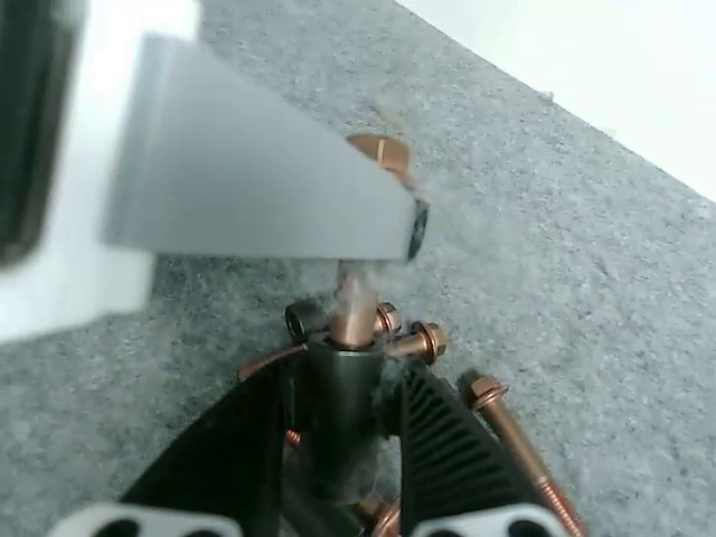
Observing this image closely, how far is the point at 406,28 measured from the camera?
1.559 feet

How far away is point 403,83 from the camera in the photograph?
0.400 meters

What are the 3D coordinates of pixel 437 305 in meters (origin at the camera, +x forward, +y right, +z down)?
(0.249, 0.033, 0.018)

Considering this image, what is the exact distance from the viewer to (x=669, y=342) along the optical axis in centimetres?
26.9

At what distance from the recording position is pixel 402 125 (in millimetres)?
356

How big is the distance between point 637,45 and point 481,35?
5.40 inches

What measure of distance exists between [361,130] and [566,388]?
20.8cm

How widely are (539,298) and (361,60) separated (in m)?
0.252

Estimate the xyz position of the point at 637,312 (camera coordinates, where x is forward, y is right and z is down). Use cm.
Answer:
(28.0, 14.7, 2.4)

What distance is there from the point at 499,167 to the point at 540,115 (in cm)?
10.0

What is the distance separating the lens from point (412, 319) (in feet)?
0.783

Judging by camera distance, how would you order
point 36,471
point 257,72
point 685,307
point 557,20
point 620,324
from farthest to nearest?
point 557,20, point 257,72, point 685,307, point 620,324, point 36,471

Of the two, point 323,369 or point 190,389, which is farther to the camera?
point 190,389

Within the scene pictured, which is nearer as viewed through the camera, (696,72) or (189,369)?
(189,369)

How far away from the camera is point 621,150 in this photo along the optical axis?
0.408 m

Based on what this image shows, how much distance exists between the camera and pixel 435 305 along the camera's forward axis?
24.8 centimetres

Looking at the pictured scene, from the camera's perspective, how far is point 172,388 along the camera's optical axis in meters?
0.190
